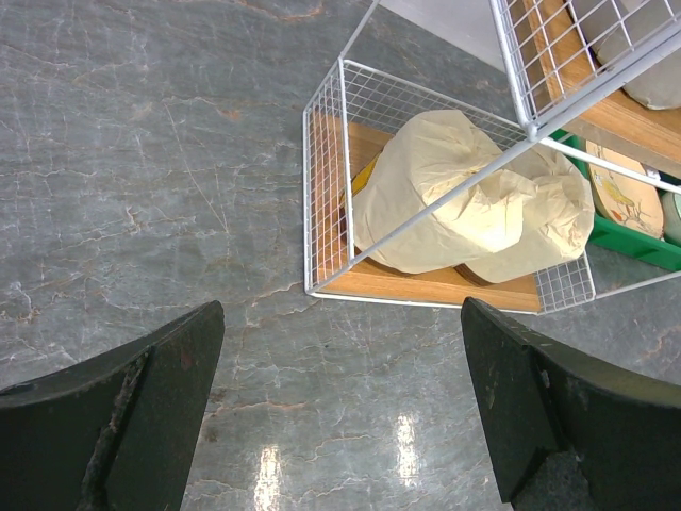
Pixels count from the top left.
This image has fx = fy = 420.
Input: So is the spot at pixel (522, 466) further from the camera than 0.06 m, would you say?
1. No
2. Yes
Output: 2.
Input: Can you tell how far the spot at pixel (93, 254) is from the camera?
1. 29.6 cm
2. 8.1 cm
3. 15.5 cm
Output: 1.
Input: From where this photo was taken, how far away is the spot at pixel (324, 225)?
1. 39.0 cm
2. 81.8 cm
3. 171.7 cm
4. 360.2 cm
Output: 1.
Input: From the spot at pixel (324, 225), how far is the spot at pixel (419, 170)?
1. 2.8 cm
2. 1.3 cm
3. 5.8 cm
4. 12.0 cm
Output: 4.
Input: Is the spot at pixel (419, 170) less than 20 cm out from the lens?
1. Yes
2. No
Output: 2.
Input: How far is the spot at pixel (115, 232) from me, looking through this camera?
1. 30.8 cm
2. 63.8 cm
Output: 1.
